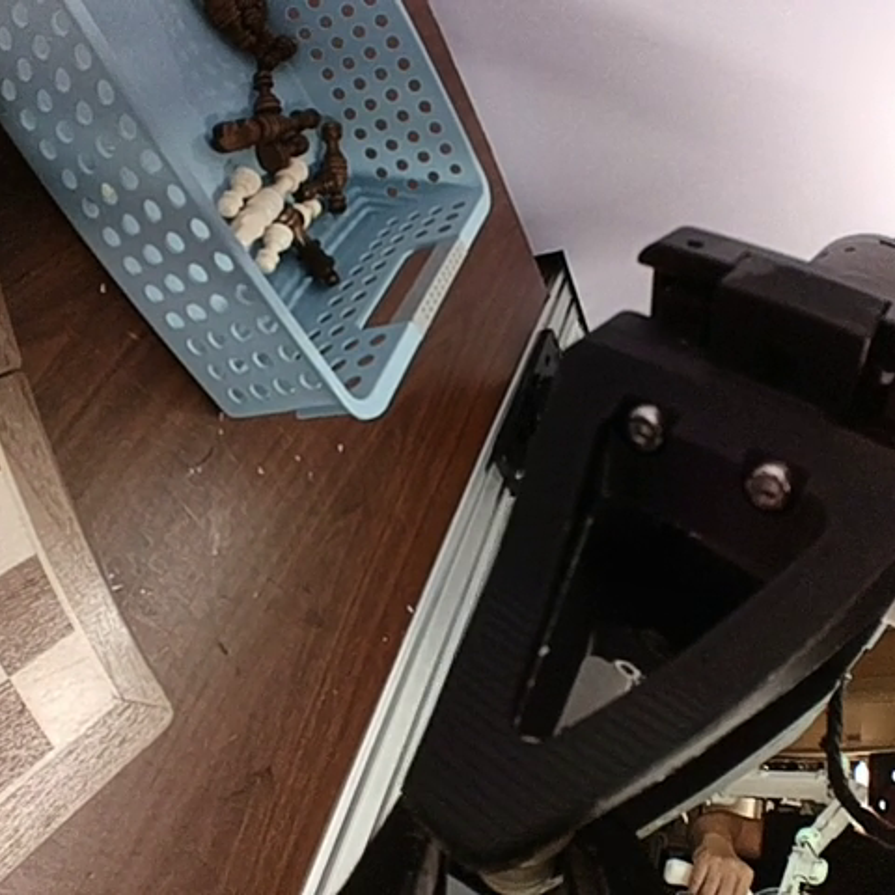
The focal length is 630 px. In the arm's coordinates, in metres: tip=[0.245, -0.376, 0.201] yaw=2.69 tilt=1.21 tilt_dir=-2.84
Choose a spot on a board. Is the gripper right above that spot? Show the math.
Board: at (23, 688)
Going straight down, the gripper lands at: (63, 682)
Error right in the picture ≈ -0.015 m
Error up in the picture ≈ -0.003 m
Picture right, in the arm's axes = (cos(yaw), sin(yaw)) = (cos(2.69), sin(2.69)) = (-0.900, 0.436)
Picture up, in the arm's axes = (-sin(yaw), cos(yaw)) = (-0.436, -0.900)
Move = error right × picture right + error up × picture up = -0.015 × (-0.900, 0.436) + (-0.003) × (-0.436, -0.900) = (0.015, -0.004) m
Goal = tip + move = (0.245, -0.376) + (0.015, -0.004) = (0.260, -0.380) m
Distance to move = √(0.015² + (-0.004)²) = 0.016 m
Lined up (within 0.02 m)? 0.016 < 0.02, so yes
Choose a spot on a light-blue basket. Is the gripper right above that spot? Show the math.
Light-blue basket: at (109, 92)
Going straight down, the gripper lands at: (63, 682)
Error right in the picture ≈ -0.054 m (as if seen from straight overhead; perspective puts the point's pixel right of the landing spot)
Error up in the picture ≈ 0.177 m
Picture right, in the arm's axes = (cos(yaw), sin(yaw)) = (cos(2.69), sin(2.69)) = (-0.900, 0.436)
Picture up, in the arm's axes = (-sin(yaw), cos(yaw)) = (-0.436, -0.900)
Move = error right × picture right + error up × picture up = -0.054 × (-0.900, 0.436) + 0.177 × (-0.436, -0.900) = (-0.029, -0.183) m
Goal = tip + move = (0.245, -0.376) + (-0.029, -0.183) = (0.216, -0.559) m
Distance to move = √((-0.029)² + (-0.183)²) = 0.185 m
Lined up (within 0.02 m)? 0.185 ≥ 0.02, so no
